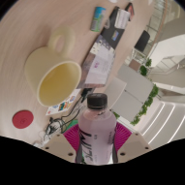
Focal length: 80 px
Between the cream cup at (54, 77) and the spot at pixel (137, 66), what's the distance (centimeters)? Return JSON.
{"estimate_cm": 325}
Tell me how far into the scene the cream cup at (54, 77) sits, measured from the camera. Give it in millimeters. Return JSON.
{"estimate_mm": 172}
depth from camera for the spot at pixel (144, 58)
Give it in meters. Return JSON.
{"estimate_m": 2.66}
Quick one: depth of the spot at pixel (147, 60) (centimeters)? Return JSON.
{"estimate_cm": 260}
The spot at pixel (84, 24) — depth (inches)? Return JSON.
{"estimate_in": 7}
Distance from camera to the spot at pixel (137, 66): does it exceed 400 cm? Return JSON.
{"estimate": false}
